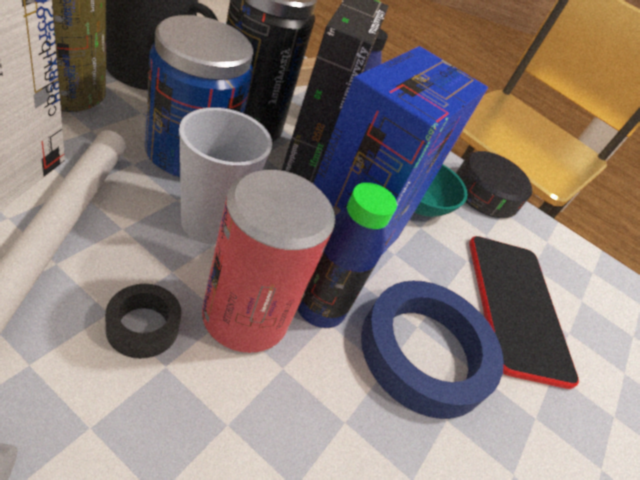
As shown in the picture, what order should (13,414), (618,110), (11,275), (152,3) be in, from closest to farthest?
(13,414)
(11,275)
(152,3)
(618,110)

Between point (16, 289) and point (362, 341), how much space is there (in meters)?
0.244

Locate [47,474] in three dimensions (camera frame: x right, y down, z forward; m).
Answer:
(-0.149, 0.128, 0.273)

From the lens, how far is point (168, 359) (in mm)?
338

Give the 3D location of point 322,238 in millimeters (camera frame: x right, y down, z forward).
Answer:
(1, -1, 288)

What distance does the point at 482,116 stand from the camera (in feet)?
5.071

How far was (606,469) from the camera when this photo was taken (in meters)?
0.382

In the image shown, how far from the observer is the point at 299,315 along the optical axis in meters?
0.395

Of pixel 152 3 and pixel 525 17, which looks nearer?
pixel 152 3

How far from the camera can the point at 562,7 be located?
1508 millimetres

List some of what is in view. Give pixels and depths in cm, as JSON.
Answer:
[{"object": "cup", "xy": [213, 174], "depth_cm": 35.3}, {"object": "bottle", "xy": [348, 256], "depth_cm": 33.4}]

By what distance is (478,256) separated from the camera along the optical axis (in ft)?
1.634

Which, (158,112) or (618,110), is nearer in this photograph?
(158,112)

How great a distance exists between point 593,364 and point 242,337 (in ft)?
1.072

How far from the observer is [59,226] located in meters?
0.359

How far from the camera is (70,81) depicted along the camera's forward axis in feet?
1.474

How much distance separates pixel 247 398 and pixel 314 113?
23.5 cm

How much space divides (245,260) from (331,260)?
7.6cm
